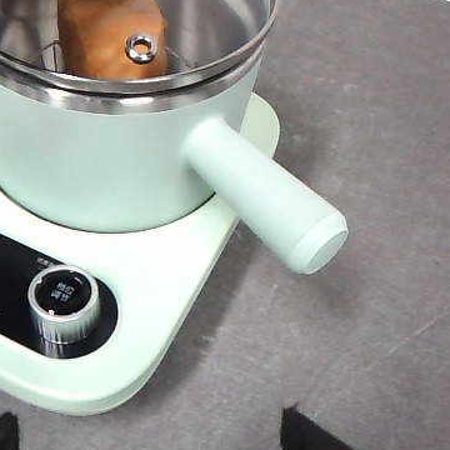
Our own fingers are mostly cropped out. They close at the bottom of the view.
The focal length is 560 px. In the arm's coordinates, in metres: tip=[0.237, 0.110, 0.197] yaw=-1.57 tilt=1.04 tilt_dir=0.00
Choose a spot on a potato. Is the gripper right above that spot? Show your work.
Potato: pixel (111, 34)
Going straight down, the gripper lands: below the image
Offset right in the image: about -0.022 m
Offset up in the image: about 0.224 m
Image right, in the arm's axes = (cos(yaw), sin(yaw)) = (cos(-1.57), sin(-1.57)) = (0.001, -1.000)
Image up, in the arm's axes = (-sin(yaw), cos(yaw)) = (1.000, 0.001)
Move = offset right * image right + offset up * image up = -0.022 * (0.001, -1.000) + 0.224 * (1.000, 0.001) = (0.224, 0.022) m
Goal = tip + move = (0.237, 0.110) + (0.224, 0.022) = (0.461, 0.132) m
Length of the move = sqrt(0.224^2 + 0.022^2) = 0.225 m
Lined up (within 0.02 m)? 0.225 >= 0.02, so no
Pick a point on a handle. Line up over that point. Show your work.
Handle: pixel (264, 198)
Going straight down, the gripper lands: below the image
Offset right in the image: about 0.049 m
Offset up in the image: about 0.134 m
Image right, in the arm's axes = (cos(yaw), sin(yaw)) = (cos(-1.57), sin(-1.57)) = (0.001, -1.000)
Image up, in the arm's axes = (-sin(yaw), cos(yaw)) = (1.000, 0.001)
Move = offset right * image right + offset up * image up = 0.049 * (0.001, -1.000) + 0.134 * (1.000, 0.001) = (0.134, -0.049) m
Goal = tip + move = (0.237, 0.110) + (0.134, -0.049) = (0.371, 0.061) m
Length of the move = sqrt(0.134^2 + (-0.049)^2) = 0.143 m
Lined up before the move (within 0.02 m)? 0.143 >= 0.02, so no
